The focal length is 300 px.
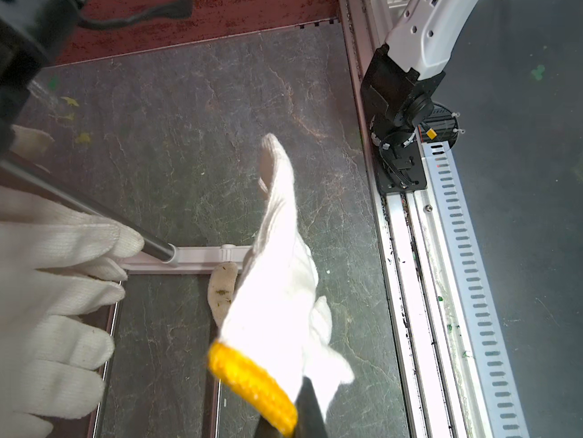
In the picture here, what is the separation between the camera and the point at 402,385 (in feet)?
1.297

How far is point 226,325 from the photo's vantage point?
76mm

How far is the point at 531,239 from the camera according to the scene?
0.425 meters

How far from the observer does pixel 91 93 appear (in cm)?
59.6

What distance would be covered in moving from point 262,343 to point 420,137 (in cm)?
49.2

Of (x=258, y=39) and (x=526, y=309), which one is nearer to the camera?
(x=526, y=309)

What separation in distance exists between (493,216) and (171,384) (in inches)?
20.04

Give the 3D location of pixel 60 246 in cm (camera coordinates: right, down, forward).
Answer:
(-14.1, 1.6, 18.3)

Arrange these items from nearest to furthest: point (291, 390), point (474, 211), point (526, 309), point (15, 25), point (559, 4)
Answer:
point (15, 25)
point (291, 390)
point (526, 309)
point (474, 211)
point (559, 4)

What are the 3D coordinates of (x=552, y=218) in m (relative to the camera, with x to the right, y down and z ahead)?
(0.370, 0.000, 0.432)

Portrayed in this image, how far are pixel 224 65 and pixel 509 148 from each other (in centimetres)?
51.1

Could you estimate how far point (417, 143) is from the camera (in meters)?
0.480

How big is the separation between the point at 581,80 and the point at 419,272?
0.407 m

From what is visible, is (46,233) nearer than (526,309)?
Yes

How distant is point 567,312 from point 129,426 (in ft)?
1.951

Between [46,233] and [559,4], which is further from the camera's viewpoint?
[559,4]

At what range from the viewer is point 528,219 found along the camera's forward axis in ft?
1.426

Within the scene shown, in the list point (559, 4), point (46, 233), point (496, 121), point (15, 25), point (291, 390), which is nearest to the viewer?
point (15, 25)

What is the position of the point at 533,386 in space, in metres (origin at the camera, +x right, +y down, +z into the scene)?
(0.297, 0.192, 0.370)

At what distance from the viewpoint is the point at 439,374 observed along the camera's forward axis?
38.7 centimetres

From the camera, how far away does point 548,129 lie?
1.557ft

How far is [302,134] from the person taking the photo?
1.705ft

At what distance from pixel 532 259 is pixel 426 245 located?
0.140 metres
